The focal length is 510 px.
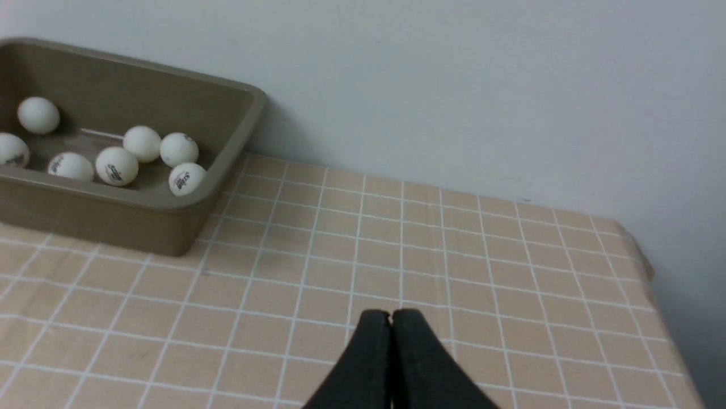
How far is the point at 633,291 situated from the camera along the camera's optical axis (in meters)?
0.553

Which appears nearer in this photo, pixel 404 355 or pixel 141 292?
pixel 404 355

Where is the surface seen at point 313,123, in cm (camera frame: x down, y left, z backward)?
(-10.7, 7.1, -61.0)

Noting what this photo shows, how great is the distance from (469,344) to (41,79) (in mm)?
547

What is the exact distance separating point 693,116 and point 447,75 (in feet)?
0.888

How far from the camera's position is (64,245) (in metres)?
0.478

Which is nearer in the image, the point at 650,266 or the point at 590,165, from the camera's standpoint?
the point at 590,165

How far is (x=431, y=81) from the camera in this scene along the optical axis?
56.2 centimetres

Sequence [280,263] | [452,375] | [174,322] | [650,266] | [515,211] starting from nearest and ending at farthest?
[452,375]
[174,322]
[280,263]
[515,211]
[650,266]

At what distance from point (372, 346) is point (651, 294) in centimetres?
55.6

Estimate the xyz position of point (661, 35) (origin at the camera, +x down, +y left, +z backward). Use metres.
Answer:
(-0.176, -0.284, -0.511)

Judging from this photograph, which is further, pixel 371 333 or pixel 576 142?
pixel 576 142

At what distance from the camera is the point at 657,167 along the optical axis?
23.80 inches

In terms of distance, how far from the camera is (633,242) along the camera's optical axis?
63.5 cm

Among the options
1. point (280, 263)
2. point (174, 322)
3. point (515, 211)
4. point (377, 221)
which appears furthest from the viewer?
point (515, 211)

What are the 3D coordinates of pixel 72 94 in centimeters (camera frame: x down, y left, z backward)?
(-13.7, 34.4, -59.0)

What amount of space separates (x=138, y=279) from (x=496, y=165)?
0.409 metres

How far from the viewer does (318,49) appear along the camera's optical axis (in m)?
0.551

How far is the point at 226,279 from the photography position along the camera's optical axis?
47.7 cm

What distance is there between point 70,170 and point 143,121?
0.390 feet

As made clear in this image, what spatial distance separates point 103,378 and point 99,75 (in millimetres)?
351

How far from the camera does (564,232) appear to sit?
2.024ft

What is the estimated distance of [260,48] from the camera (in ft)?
1.828
